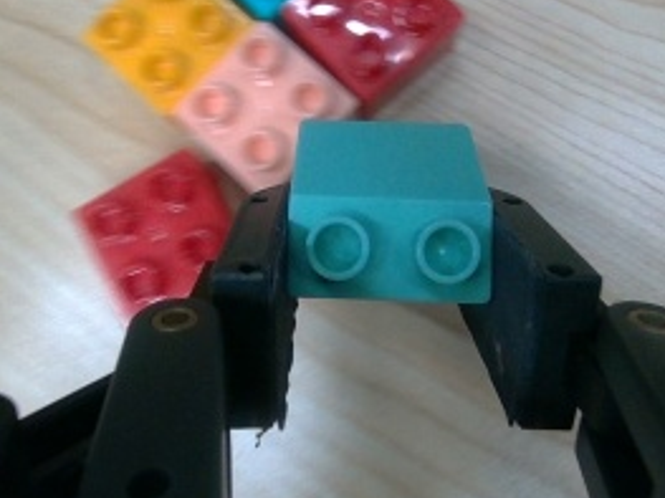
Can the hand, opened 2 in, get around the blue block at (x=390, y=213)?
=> Yes
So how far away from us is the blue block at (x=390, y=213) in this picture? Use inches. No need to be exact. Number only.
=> 3
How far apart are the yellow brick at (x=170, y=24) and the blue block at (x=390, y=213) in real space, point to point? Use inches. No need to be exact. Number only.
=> 3
